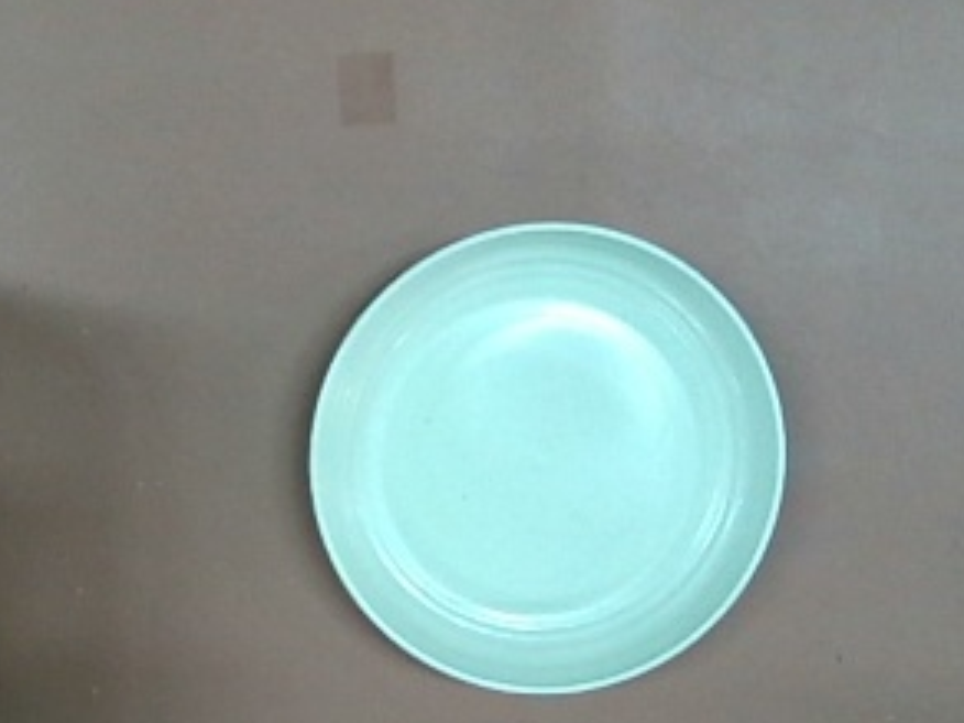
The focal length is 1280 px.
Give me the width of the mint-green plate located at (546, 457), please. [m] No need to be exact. That'd be about 0.20 m.
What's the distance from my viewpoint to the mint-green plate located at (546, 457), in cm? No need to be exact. I'd say 55 cm.
